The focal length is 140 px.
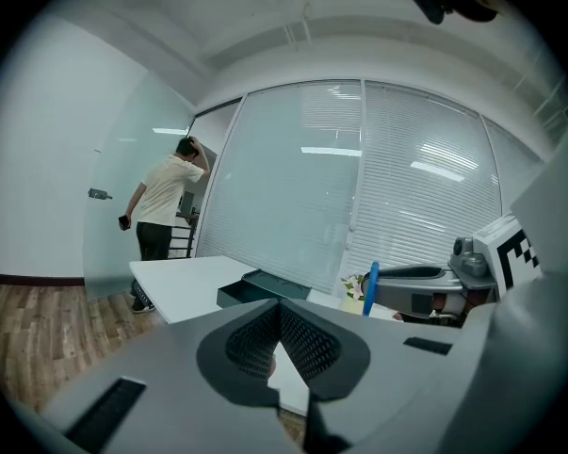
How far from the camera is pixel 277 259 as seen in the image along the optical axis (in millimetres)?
875

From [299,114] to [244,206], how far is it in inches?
33.31

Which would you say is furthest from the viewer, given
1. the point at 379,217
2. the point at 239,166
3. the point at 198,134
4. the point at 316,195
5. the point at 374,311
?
the point at 198,134

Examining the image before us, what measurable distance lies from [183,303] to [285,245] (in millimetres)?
623

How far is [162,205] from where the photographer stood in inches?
39.00

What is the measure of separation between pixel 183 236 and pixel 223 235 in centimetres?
188.4

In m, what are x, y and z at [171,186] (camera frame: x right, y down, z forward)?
(-0.956, -0.354, 1.008)

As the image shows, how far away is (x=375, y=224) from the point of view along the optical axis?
698 mm

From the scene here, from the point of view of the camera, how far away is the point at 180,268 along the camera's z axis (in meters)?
0.56

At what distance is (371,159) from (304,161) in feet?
1.38

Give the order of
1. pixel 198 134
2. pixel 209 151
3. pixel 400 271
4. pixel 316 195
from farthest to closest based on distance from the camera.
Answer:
pixel 209 151 > pixel 198 134 > pixel 316 195 > pixel 400 271

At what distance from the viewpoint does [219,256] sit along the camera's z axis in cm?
92.5

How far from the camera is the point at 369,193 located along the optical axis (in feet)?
2.38

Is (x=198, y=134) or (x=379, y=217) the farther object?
(x=198, y=134)

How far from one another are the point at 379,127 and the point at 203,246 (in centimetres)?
160.2

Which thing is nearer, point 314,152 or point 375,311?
point 375,311

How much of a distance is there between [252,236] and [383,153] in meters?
1.01

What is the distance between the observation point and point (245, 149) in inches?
42.65

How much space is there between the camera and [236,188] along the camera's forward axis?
1056mm

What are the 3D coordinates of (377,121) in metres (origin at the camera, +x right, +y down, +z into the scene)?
(0.634, -0.727, 0.737)

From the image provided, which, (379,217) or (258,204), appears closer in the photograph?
(379,217)

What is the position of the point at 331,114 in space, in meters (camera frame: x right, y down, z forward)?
(0.343, -0.827, 0.857)

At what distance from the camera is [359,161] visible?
753 millimetres
